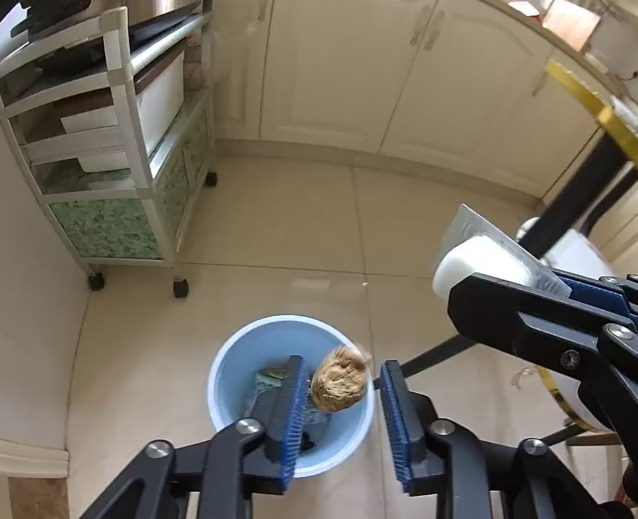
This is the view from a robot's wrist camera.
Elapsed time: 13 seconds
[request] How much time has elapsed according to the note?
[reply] The elapsed time is 13 seconds.
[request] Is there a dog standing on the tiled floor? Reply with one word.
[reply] No
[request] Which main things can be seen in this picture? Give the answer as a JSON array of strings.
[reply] ["black gripper with blue pads", "ball of brown twine", "light blue bucket", "white wheeled cart", "cream cabinets", "beige tiled floor"]
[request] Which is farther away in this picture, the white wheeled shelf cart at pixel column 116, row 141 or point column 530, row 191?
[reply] Point column 530, row 191
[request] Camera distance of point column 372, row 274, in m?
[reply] 0.856 meters
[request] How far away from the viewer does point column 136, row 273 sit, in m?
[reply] 0.748 meters
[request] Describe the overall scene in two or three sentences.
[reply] A black gripper with blue ridged pads reaches over a light blue bucket on a beige tiled floor, with a ball of brown twine between its jaws. A white wheeled cart stands to the left, and cream cabinets line the back of the room.
